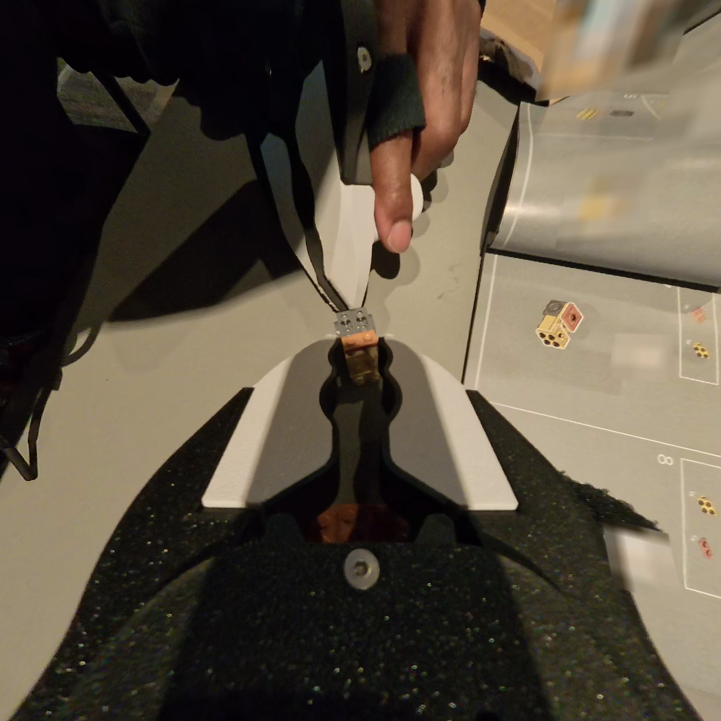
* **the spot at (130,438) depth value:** 161 millimeters.
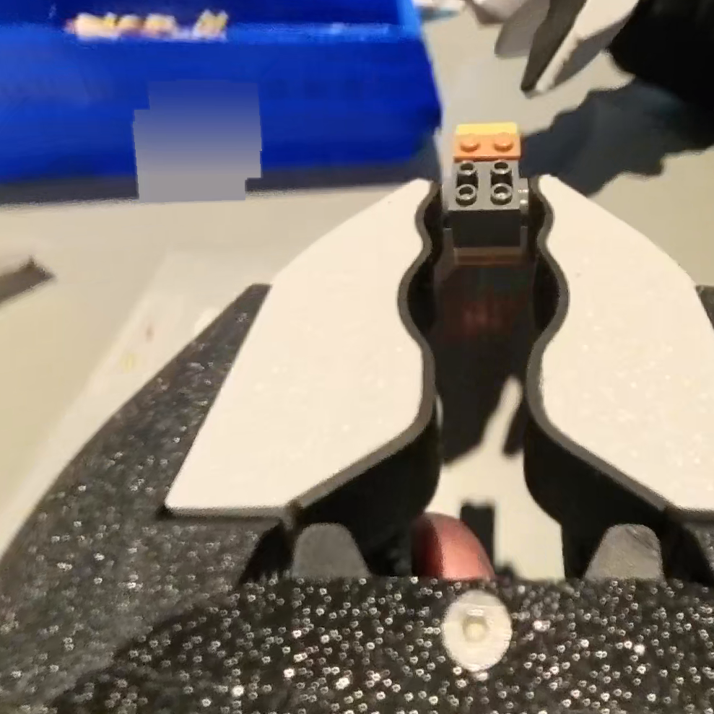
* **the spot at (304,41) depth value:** 306 millimeters.
